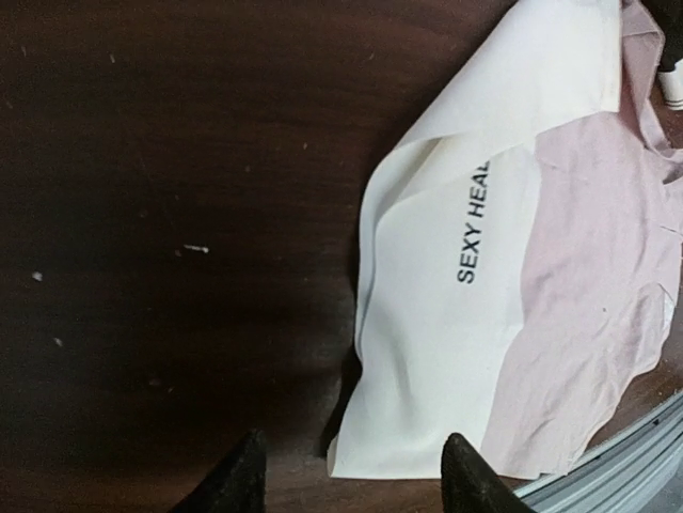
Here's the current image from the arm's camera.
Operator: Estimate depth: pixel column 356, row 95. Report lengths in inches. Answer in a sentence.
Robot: The distance between the lens and pixel column 356, row 95 is 4.6 inches.
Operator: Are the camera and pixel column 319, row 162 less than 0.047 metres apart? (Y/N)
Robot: N
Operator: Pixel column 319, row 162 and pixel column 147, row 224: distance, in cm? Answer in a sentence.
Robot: A straight line from pixel column 319, row 162 to pixel column 147, row 224 would be 5.8 centimetres long.
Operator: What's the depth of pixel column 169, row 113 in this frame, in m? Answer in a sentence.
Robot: In this image, the depth of pixel column 169, row 113 is roughly 0.095 metres.
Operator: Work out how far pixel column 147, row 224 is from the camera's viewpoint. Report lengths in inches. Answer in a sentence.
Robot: Relative to the camera, pixel column 147, row 224 sits at a depth of 3.8 inches.
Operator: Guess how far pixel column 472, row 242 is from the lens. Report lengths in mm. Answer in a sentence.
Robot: Seen from the camera, pixel column 472, row 242 lies at a depth of 137 millimetres.
